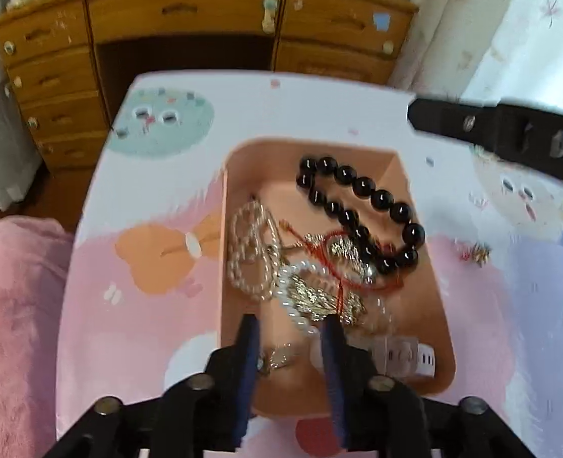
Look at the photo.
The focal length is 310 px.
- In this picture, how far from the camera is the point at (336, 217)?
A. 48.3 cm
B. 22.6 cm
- B.
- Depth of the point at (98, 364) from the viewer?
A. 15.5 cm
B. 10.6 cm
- A.
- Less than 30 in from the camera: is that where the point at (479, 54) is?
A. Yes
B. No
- A.
